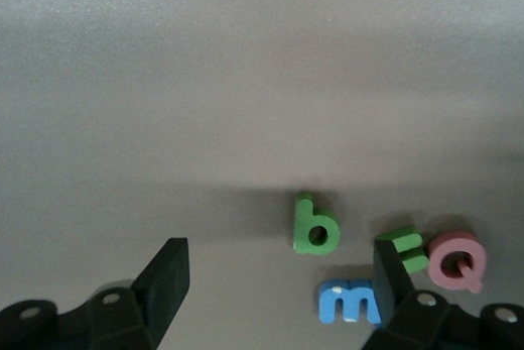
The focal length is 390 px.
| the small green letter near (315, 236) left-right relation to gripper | right |
